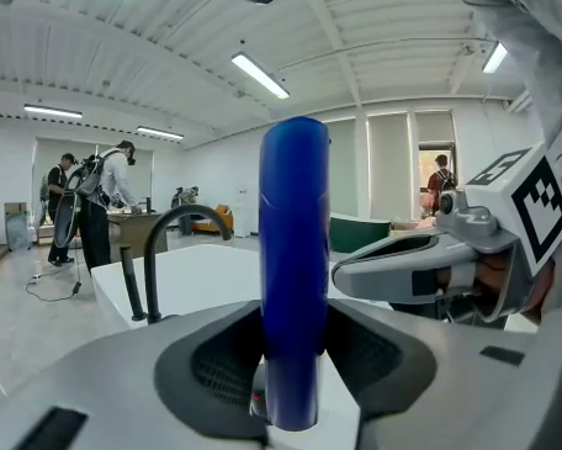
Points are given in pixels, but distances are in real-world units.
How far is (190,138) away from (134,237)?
14.311ft

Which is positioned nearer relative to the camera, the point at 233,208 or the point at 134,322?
the point at 134,322

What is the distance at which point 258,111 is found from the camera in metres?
3.388

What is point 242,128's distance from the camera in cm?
427.6

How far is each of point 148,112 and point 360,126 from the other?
442.0 centimetres

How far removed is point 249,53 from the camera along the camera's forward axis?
6.372 ft

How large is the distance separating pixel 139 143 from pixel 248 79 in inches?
154.47

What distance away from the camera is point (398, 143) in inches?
114.30

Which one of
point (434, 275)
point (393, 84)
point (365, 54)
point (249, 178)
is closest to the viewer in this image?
point (434, 275)

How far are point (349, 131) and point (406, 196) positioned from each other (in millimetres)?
1700

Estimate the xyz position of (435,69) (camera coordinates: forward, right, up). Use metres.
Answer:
(1.715, 2.312, 2.324)

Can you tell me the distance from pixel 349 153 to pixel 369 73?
1523 mm

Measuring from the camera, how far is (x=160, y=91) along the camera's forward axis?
261.3cm

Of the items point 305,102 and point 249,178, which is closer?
point 305,102

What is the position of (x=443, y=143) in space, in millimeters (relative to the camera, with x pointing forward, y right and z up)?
(2478, 2914, 1438)

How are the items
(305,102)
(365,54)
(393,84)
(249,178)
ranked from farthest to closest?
(249,178) > (305,102) > (393,84) > (365,54)

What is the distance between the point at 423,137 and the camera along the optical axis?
263.9cm

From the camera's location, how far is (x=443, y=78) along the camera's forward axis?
1837mm

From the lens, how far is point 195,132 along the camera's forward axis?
14.059 ft

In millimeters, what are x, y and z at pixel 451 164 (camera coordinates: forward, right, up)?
(2478, 3058, 1049)

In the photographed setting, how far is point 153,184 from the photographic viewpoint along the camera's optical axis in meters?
4.813

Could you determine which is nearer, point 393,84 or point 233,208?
point 393,84

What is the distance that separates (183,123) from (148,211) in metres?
3.107
